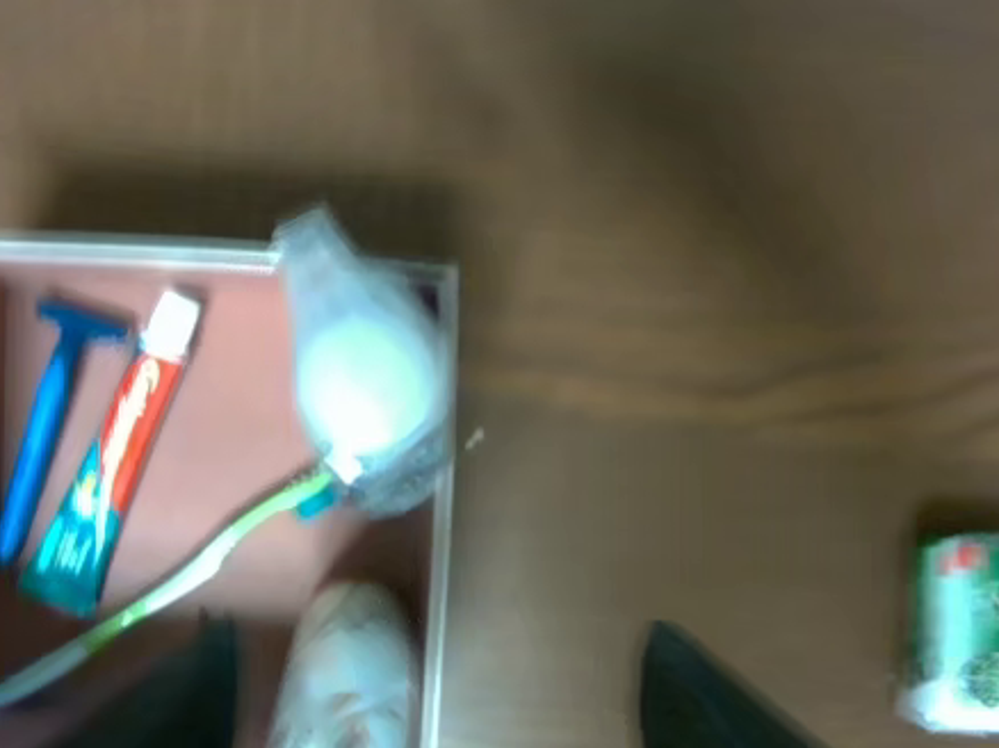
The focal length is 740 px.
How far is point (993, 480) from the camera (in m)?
0.357
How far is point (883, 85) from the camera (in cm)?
34.6
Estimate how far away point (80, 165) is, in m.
0.323
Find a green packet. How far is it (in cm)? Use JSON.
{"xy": [981, 683], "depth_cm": 32.9}
